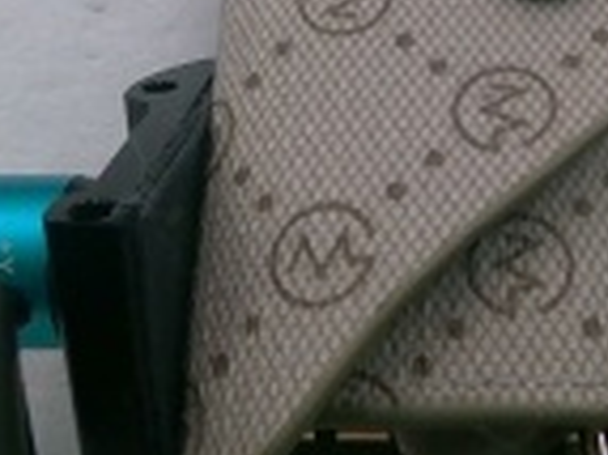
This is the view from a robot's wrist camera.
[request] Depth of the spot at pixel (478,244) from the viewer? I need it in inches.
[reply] around 3.1 in
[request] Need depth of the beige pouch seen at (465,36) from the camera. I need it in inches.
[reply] around 3.1 in
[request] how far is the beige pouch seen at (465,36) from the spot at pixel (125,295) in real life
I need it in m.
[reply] around 0.036 m
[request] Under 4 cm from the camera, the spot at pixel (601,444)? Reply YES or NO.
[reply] NO
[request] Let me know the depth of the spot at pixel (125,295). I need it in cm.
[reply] around 7.3 cm
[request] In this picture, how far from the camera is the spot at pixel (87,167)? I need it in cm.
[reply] around 11.5 cm
